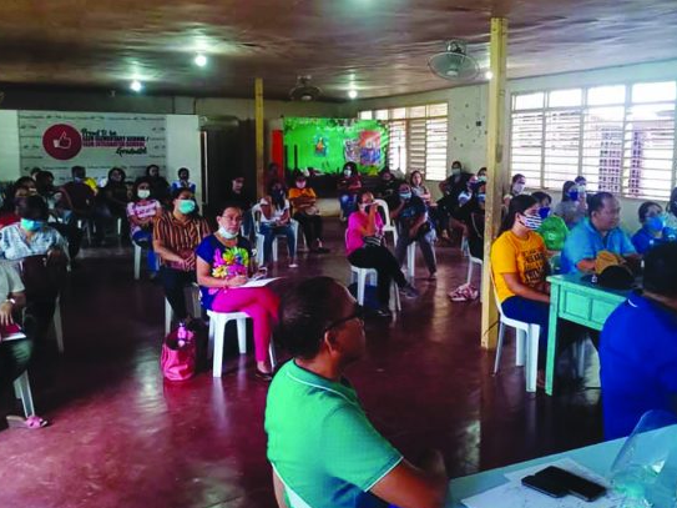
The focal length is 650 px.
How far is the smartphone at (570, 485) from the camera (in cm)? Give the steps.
Edges: (541, 471), (603, 495)
Actual size across the line of sight ≈ 15.6 cm
Size in the image = √((603 − 541)² + (495 − 471)²) = 66 px
Depth = focal length × actual size ÷ size in the image = 650 × 15.6 ÷ 66 = 153.6 cm
